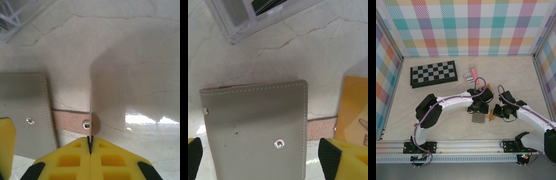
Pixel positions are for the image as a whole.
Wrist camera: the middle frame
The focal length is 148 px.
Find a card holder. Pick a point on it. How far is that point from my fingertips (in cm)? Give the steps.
Where the fingertips would meet: pixel (260, 146), depth ≈ 9.3 cm
Card holder: pixel (257, 123), depth ≈ 11.7 cm
Forward = object depth − fingertip depth = 11.7 − 9.3 = 2.4 cm
Right of the fingertips ≈ -0.2 cm
Down from the fingertips ≈ -0.9 cm
Distance = √(forward² + right² + down²) = √(2.4² + (-0.2)² + (-0.9)²) = 2.6 cm
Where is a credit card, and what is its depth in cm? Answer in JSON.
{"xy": [360, 112], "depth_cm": 12.3}
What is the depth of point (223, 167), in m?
0.127
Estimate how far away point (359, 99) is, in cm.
12.2
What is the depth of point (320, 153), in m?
0.091
